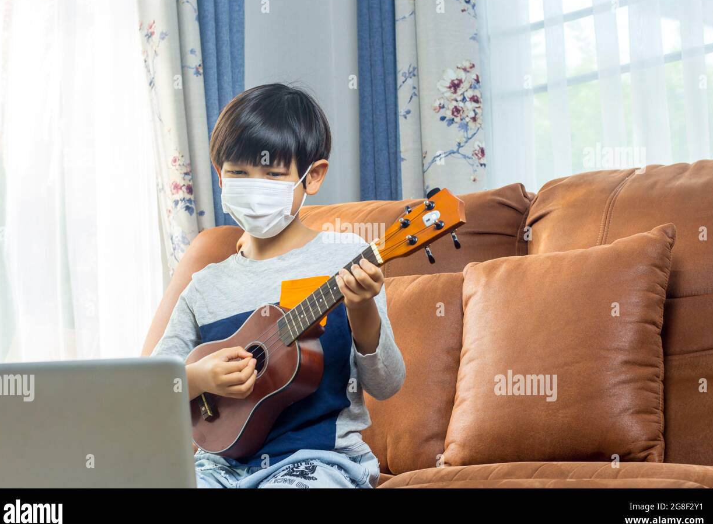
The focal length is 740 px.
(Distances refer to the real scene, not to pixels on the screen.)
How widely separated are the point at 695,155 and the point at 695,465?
1.10 metres

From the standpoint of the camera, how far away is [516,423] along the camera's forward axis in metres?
1.16

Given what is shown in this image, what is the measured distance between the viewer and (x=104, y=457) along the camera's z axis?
1.90ft

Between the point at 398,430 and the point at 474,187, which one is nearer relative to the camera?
the point at 398,430

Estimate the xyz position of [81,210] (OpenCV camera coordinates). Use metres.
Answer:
(-0.72, -0.14, 1.94)

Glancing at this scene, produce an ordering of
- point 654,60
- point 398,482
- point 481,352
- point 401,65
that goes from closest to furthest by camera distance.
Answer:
point 398,482 < point 481,352 < point 654,60 < point 401,65

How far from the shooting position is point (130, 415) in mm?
572

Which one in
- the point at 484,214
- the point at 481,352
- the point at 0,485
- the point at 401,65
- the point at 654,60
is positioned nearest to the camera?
the point at 0,485

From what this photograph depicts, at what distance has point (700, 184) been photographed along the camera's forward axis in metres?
1.25

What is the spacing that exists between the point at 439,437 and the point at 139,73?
1.40 metres

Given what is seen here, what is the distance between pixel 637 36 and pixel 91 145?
1443 millimetres

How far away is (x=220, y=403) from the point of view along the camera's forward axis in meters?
1.02

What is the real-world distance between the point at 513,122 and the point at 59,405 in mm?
1785

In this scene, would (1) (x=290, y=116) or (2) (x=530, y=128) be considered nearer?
(1) (x=290, y=116)

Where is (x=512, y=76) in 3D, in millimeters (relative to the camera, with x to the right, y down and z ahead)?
(452, -538, 2138)

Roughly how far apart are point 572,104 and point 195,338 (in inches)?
52.3

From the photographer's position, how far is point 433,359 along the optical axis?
1.37 metres

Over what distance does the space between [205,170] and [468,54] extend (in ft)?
2.77

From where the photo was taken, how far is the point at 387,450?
135 centimetres

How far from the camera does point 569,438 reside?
112 centimetres

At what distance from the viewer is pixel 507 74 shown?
7.05 feet

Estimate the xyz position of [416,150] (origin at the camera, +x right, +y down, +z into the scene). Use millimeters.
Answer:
(183, -339, 2254)

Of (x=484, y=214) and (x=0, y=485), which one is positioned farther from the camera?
(x=484, y=214)
